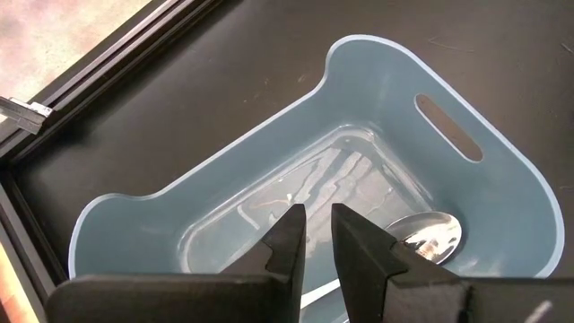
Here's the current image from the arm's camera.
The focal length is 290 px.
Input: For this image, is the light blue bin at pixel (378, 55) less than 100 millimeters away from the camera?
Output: nope
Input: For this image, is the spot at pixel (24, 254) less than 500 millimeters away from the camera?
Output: yep
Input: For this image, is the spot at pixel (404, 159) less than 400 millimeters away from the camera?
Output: yep
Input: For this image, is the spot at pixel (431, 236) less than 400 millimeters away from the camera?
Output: yep
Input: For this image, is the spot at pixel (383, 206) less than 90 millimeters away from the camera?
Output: nope
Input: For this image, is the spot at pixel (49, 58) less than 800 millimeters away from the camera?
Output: nope
